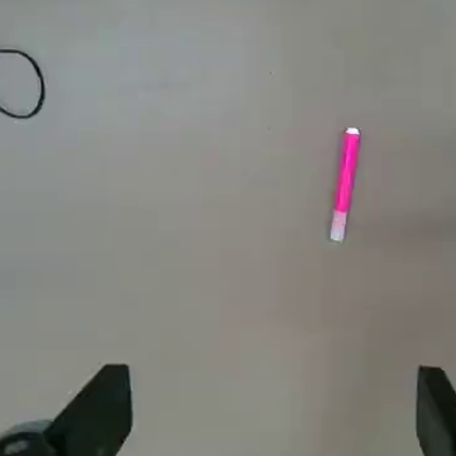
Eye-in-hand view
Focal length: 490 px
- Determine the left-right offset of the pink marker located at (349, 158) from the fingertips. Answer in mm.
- 54 millimetres to the right
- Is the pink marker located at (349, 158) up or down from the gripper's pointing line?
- up
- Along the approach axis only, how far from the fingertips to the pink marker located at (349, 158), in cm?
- 41.1 centimetres
